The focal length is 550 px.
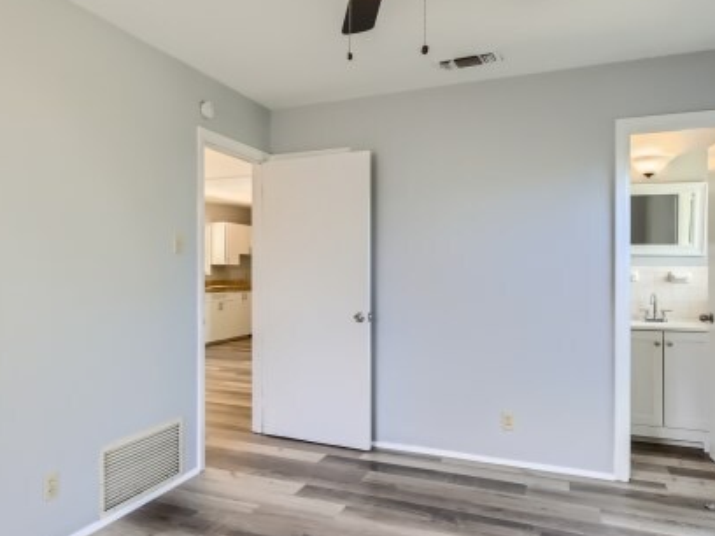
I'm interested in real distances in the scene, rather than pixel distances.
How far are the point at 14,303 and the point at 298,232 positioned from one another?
2.14m

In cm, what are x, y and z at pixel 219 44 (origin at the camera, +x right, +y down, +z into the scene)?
(-75, -120, 292)

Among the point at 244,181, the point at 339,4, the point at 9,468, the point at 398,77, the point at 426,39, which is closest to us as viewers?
the point at 9,468

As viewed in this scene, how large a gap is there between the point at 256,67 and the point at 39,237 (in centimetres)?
169

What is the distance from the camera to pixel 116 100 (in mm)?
2633

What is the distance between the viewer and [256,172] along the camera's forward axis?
13.3 ft

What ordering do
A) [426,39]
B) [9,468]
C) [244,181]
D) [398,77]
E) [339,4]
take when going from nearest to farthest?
1. [9,468]
2. [339,4]
3. [426,39]
4. [398,77]
5. [244,181]

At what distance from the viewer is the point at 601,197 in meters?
3.46

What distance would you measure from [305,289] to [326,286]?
0.17m

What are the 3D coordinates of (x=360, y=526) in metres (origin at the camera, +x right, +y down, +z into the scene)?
(0.00, 1.26, 2.73)

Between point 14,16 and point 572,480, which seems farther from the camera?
point 572,480

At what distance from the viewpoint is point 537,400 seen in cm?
359

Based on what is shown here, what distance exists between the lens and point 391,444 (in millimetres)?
3882

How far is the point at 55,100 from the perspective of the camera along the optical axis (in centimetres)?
229

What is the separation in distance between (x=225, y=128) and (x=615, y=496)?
315cm

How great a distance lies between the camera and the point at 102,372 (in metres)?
2.56

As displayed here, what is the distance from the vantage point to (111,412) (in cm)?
262

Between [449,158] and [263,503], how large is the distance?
2407 mm

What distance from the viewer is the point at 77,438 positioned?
2.42 m

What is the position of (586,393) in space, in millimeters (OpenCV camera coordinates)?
(1337, 747, 3499)

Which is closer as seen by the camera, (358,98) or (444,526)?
(444,526)

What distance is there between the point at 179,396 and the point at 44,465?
3.09ft

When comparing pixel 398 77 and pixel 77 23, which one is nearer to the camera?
pixel 77 23
